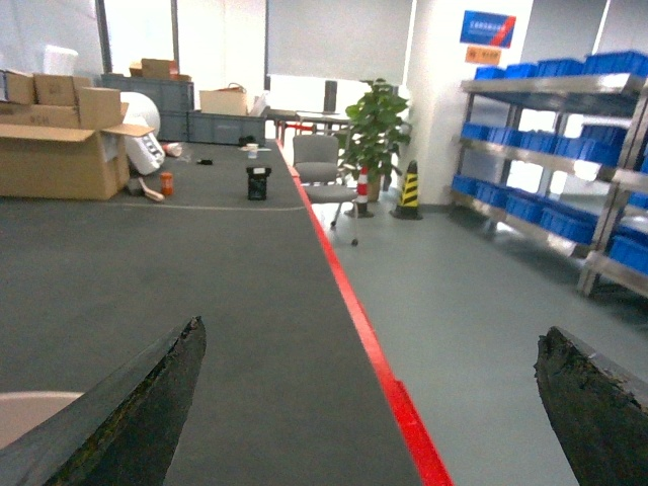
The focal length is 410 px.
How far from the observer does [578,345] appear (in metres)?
0.092

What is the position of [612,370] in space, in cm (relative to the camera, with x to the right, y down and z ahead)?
(6.3, 2.7, 9.1)

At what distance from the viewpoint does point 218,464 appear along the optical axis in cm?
49.8

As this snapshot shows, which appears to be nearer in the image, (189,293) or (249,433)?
(249,433)

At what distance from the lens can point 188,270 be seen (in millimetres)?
1009

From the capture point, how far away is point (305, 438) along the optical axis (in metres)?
0.547

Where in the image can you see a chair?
(322,167)

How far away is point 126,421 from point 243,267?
100.5 cm

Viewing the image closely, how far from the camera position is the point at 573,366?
0.086 m

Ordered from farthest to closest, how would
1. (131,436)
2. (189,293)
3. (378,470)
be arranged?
(189,293) → (378,470) → (131,436)

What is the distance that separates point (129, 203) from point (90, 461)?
5.300ft

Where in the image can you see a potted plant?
(380, 126)

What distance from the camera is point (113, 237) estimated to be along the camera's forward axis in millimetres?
1172

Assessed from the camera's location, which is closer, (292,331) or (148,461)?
(148,461)

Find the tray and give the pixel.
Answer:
(25,410)

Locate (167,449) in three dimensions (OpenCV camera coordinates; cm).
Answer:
(-3.4, 4.1, 8.3)

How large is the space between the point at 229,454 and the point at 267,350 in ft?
0.756

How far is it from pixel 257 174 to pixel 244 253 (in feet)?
1.959

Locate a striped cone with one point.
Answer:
[410, 186]

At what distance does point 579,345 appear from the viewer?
93mm

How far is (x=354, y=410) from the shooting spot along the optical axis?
23.84 inches
